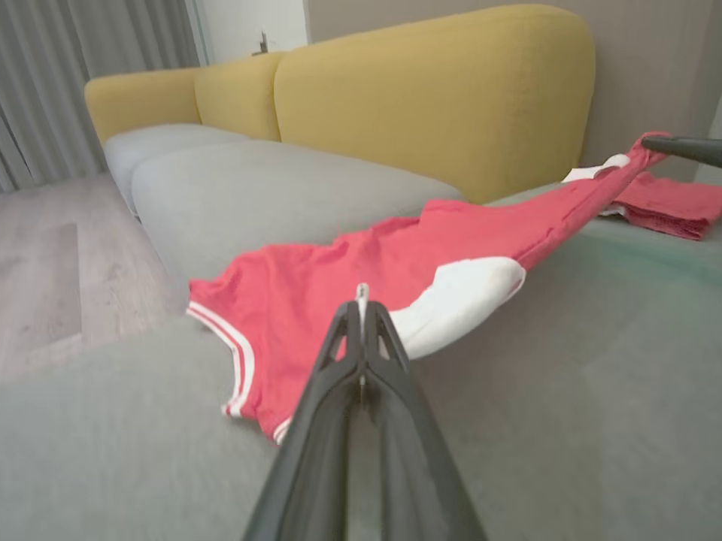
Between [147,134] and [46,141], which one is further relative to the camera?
[46,141]

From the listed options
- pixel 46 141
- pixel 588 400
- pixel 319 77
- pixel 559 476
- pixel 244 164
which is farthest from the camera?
pixel 46 141

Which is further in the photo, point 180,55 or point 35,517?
point 180,55

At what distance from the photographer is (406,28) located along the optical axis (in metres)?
0.933

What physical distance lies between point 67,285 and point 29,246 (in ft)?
1.976

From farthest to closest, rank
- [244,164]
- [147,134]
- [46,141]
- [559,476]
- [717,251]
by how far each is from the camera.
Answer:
[46,141]
[147,134]
[244,164]
[717,251]
[559,476]

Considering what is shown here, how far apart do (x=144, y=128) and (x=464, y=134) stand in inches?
79.10

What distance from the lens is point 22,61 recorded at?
2436 millimetres

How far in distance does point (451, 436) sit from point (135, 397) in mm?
226

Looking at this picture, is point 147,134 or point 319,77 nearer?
point 319,77

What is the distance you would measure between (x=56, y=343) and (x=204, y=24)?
2.678 m

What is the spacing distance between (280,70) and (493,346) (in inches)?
58.73

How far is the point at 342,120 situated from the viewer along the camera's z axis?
1.164 m

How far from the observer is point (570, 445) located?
19.7 cm

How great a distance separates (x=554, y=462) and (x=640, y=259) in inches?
11.35

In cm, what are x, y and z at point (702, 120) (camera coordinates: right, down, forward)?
(75.8, -33.5, 79.4)

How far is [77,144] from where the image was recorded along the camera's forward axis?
2770 mm

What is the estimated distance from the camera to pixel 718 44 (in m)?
0.706

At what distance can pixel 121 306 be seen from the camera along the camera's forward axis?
3.623 ft

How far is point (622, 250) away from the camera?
0.395 meters

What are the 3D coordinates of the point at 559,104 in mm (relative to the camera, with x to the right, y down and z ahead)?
(408, -341, 757)

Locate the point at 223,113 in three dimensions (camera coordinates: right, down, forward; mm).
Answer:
(-738, -847, 1998)

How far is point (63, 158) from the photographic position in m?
2.748
